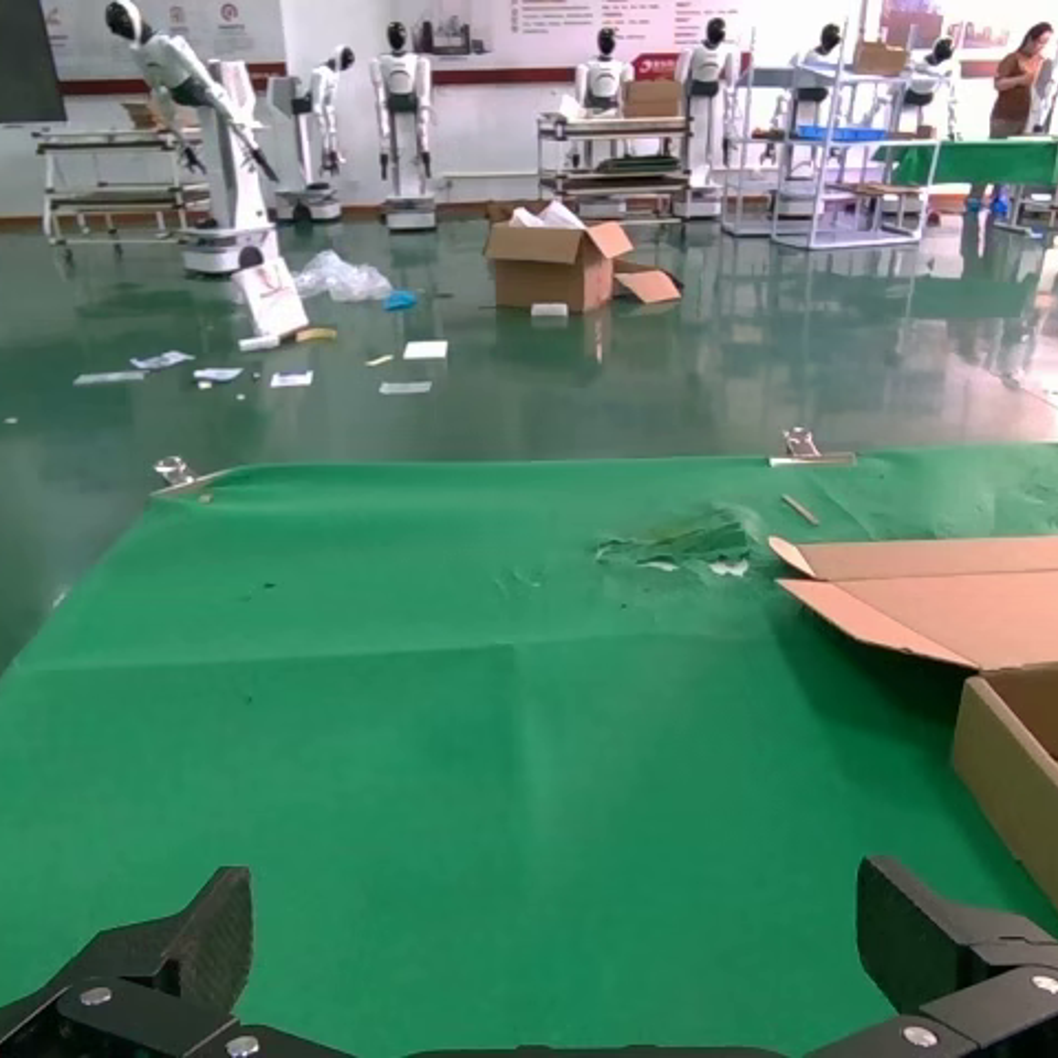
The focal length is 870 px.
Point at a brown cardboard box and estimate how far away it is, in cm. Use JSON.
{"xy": [646, 98], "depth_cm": 489.1}
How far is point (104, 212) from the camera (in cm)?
545.2
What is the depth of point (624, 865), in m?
0.38
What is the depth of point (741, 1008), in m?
0.32
